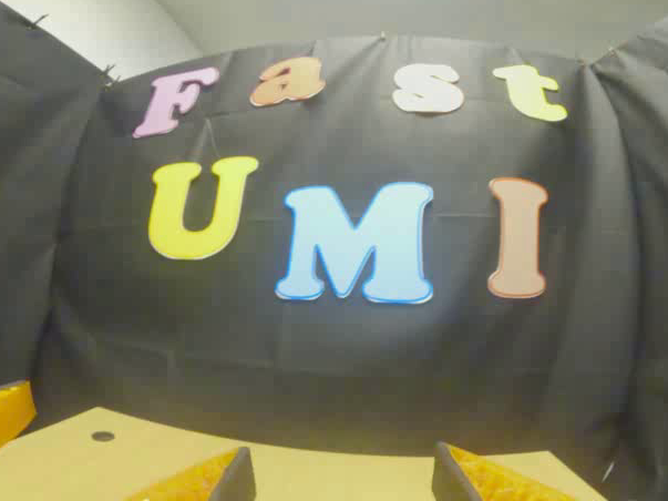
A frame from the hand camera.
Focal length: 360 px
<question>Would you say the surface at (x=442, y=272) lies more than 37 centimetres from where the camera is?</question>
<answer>yes</answer>
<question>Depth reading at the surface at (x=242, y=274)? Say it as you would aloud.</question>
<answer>eighty-three centimetres</answer>
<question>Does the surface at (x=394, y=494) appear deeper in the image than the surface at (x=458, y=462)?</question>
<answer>yes</answer>
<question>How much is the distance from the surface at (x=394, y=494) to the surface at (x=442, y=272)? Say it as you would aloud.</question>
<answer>fifty-two centimetres</answer>
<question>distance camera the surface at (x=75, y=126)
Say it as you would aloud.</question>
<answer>one hundred centimetres</answer>
